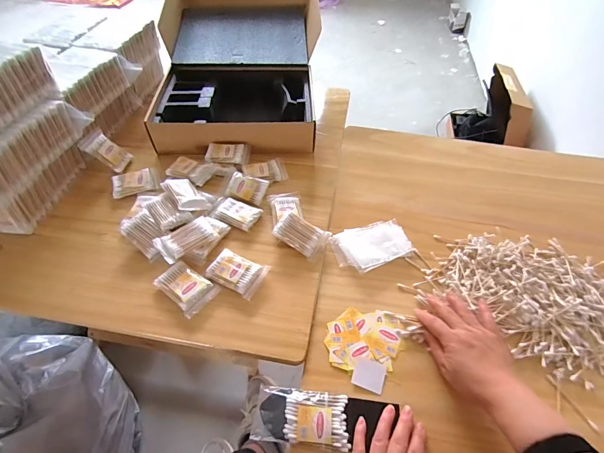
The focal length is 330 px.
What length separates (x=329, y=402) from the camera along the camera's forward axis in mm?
439

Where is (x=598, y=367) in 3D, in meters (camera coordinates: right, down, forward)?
(0.429, 0.203, 0.482)

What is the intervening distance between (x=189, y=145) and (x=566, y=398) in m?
0.792

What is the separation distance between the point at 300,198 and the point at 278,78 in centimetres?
37.8

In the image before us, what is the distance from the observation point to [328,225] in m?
0.630

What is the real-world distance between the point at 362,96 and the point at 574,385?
1.895 meters

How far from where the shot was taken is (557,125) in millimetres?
1494

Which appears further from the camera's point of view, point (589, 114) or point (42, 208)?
point (589, 114)

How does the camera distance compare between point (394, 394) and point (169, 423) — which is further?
point (169, 423)

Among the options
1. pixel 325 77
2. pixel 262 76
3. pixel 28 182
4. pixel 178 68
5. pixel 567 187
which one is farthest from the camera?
pixel 325 77

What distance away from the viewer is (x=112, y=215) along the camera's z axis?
0.652 m

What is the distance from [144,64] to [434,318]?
3.054 feet

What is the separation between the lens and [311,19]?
0.951m

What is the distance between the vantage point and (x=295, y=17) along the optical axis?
0.955m

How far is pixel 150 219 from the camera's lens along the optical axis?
59.7 cm

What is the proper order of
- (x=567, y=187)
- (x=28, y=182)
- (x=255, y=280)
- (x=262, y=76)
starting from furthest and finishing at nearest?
(x=262, y=76) → (x=567, y=187) → (x=28, y=182) → (x=255, y=280)

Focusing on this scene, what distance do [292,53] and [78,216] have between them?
2.085ft

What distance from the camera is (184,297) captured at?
51.1 cm

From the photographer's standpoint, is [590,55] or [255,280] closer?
[255,280]

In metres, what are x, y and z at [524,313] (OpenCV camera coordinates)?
(0.343, 0.134, 0.514)

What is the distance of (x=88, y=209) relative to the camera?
2.165ft

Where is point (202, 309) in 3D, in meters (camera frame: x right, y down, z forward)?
(-0.154, 0.128, 0.513)

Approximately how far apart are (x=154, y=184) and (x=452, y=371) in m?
0.622
